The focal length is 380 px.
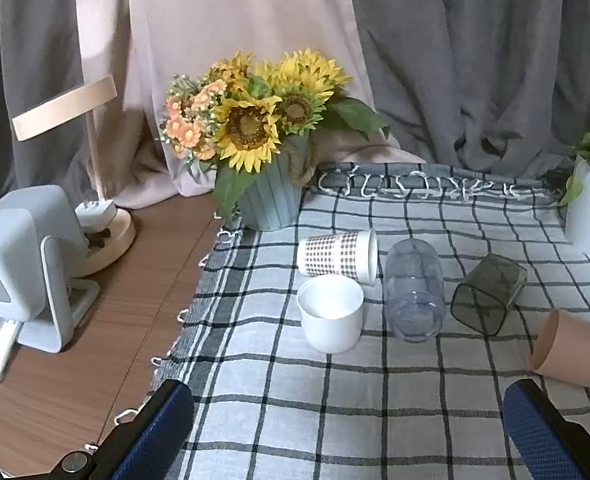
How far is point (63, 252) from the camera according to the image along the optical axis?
0.43m

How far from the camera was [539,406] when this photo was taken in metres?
0.08

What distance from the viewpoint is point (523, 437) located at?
80mm

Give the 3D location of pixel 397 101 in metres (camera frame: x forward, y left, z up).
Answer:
(0.656, -0.182, 0.261)

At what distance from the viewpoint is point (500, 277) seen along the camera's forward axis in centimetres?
39.3

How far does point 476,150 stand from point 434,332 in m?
0.40

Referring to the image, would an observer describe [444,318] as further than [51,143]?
No

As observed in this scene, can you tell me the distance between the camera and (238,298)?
0.48 metres

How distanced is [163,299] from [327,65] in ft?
1.32

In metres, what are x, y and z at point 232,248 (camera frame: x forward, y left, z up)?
(0.578, 0.096, -0.012)

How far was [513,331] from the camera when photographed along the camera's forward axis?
388 millimetres

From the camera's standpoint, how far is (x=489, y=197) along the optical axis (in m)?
0.64

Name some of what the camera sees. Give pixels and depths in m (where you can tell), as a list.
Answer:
- dark translucent cup [490, 292]: 0.373 m
- checked cloth [353, 442]: 0.306 m
- clear cup [415, 297]
- checked paper cup [339, 254]: 0.460 m
- tan cup [582, 350]: 0.283 m
- sunflower pot [270, 192]: 0.564 m

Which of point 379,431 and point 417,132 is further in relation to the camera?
point 417,132

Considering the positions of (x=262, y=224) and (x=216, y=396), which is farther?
(x=262, y=224)

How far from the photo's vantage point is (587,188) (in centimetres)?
44.5

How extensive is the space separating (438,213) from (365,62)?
30.8cm

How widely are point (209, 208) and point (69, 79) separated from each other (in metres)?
0.45
